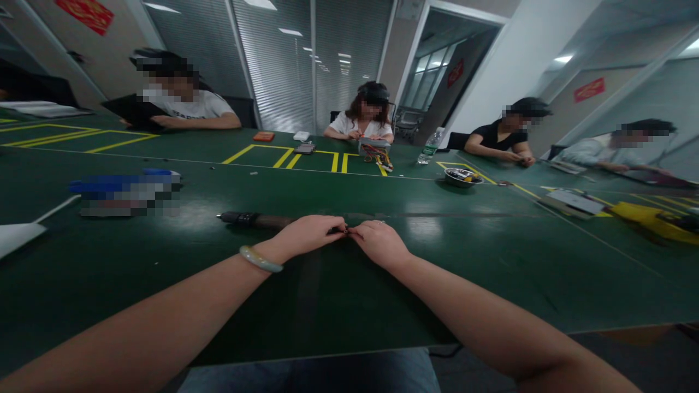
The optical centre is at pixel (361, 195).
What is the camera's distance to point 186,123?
0.830m

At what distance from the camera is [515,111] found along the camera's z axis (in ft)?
3.648

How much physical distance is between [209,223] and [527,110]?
5.584 feet

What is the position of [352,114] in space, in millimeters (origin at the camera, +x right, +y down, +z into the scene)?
(-62, -715, 1129)

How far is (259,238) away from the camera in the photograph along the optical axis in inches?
14.13

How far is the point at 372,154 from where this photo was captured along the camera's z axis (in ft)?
2.633

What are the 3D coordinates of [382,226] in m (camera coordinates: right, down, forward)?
(0.039, 0.077, 0.312)

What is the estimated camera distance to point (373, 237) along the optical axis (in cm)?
29.4

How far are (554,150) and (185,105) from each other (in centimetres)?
317.0

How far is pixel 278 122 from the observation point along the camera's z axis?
2713 millimetres

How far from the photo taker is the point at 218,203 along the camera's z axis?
1.397 ft

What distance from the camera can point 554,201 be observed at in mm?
646

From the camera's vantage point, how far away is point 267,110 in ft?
8.319

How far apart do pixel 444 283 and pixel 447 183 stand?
1.947ft

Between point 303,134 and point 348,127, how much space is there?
39.7 centimetres

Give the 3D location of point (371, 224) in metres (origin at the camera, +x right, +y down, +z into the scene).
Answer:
(0.019, 0.075, 0.325)
